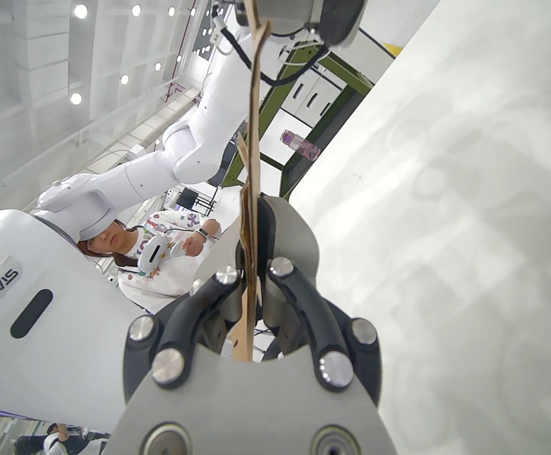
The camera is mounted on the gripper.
What's the depth of the spot at (187, 89) in this frame? Roughly is fine.
Approximately 5799 mm

How far is the spot at (413, 373) from where the picture was taken? Roughly is fine.
Approximately 219 mm

Could you check which is nearer to the camera, the spot at (277, 217) or the spot at (57, 250)?
The spot at (277, 217)

what's the real distance the spot at (416, 406) to the spot at (89, 205)
Roughly is fine.
Approximately 623 mm

Determine whether the spot at (416, 406) is located at a distance greater than 95 mm from the camera.
Yes

Estimate the real-world distance between the spot at (277, 217) and the spot at (426, 210). Roughly is fine.
Approximately 245 mm

does the spot at (89, 205) exceed 800 mm in distance from the camera
No

